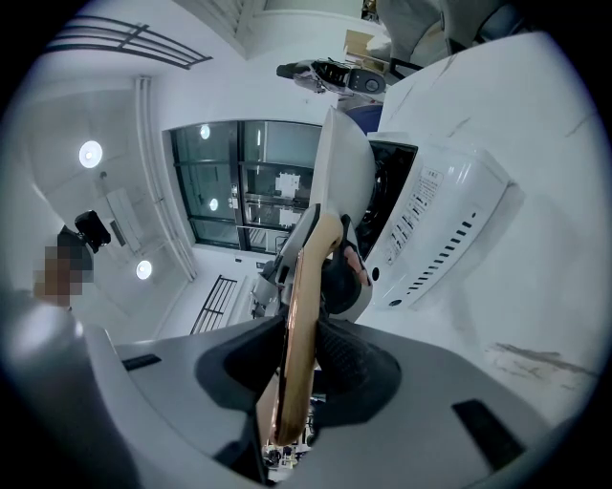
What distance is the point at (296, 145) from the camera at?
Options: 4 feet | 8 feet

8 feet

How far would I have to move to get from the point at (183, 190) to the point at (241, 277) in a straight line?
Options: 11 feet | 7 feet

11 feet

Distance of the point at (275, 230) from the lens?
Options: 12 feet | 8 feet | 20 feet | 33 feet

12 feet

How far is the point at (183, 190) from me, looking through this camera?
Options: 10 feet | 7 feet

10 feet

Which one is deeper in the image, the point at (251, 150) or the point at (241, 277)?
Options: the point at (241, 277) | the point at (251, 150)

the point at (241, 277)

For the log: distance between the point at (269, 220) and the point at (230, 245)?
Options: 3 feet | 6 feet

6 feet

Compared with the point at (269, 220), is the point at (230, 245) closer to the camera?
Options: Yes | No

No

